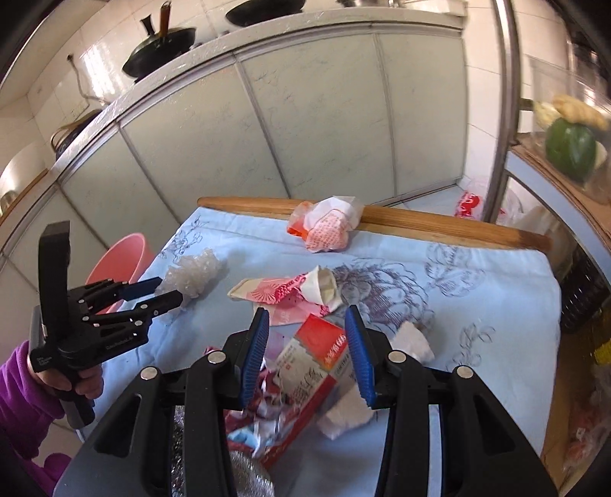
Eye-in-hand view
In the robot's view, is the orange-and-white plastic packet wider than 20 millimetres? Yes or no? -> Yes.
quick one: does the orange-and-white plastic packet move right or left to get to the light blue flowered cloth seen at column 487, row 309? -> right
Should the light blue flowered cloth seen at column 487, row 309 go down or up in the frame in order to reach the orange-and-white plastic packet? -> up
